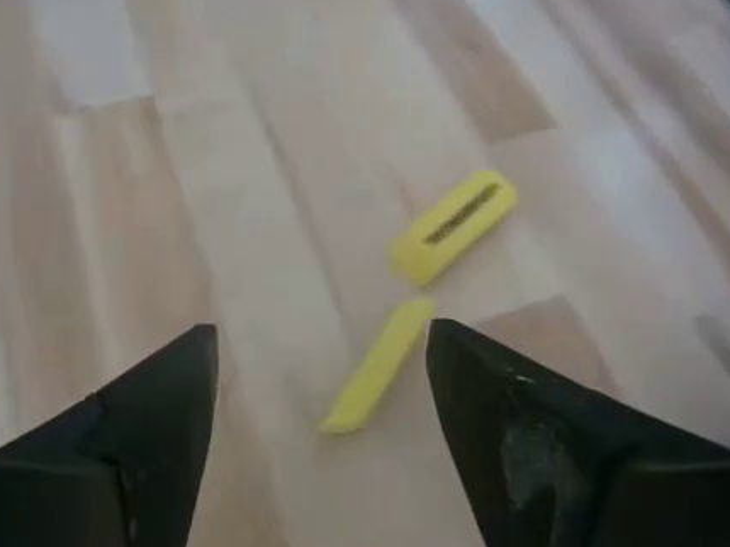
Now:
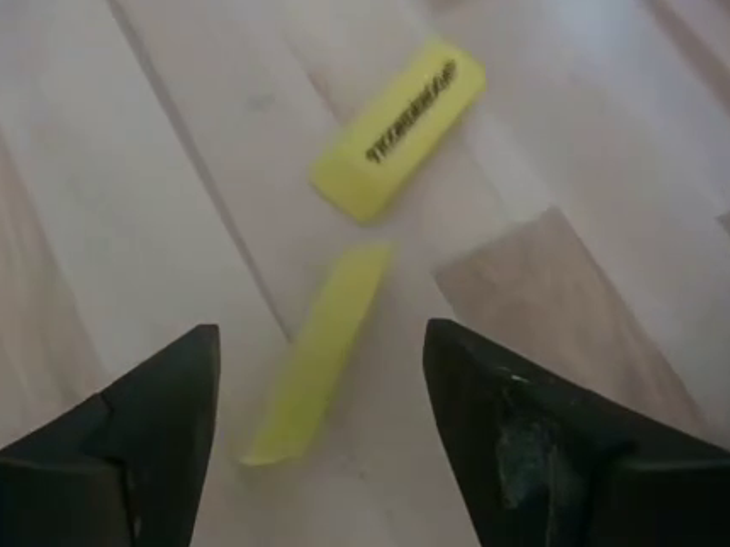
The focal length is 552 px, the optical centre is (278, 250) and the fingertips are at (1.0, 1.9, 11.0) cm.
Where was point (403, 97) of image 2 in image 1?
[455, 204]
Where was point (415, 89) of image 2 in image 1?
[465, 199]
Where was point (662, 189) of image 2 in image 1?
[650, 292]
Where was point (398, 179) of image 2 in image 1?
[446, 259]
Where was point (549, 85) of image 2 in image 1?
[569, 208]
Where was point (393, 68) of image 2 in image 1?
[452, 182]
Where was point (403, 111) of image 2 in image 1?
[454, 213]
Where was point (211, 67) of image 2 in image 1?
[327, 172]
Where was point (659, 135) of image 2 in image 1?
[652, 253]
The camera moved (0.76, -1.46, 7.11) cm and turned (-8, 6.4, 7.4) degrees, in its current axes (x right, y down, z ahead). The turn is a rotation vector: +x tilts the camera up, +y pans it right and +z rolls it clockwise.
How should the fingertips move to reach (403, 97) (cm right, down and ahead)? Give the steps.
Same point in image 1: (455, 204)
Lens distortion: small, but the point shifts too little to triangulate reliably
Depth ≈ 15.7 cm
Right of the camera = (x − centre x) × depth ÷ focal length = (403 − 278) × 15.7 ÷ 552 = 3.6 cm
Down from the camera = (y − centre y) × depth ÷ focal length = (97 − 250) × 15.7 ÷ 552 = -4.4 cm
From the fingertips = (right, down, depth) − fingertips = (3.6, -4.4, 15.7) − (1.0, 1.9, 11.0) = (2.6, -6.3, 4.7) cm
Between the fingers? no
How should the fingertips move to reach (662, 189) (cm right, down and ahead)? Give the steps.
Same point in image 1: (650, 292)
Lens distortion: small
With the camera's turn undone = (650, 292) rotated by (8, -6.4, -7.4) degrees = (565, 173)
Shift in x = 565 − 662 = -97 px
Pixels from centre = 565 − 278 = 287 px
Depth = (focal length × move right − pixels from centre × move ahead) ÷ shift = (552 × 0.76 − 287 × 7.11) ÷ (-97) = (419.52 − 2040.57) ÷ (-97) = -1621.05 ÷ (-97) = 16.7 cm
Right of the camera ≈ 11.8 cm
Down from the camera ≈ -1.9 cm
From the fingertips = (right, down, depth) − fingertips = (11.8, -1.9, 16.7) − (1.0, 1.9, 11.0) = (10.8, -3.8, 5.7) cm
Between the fingers? no
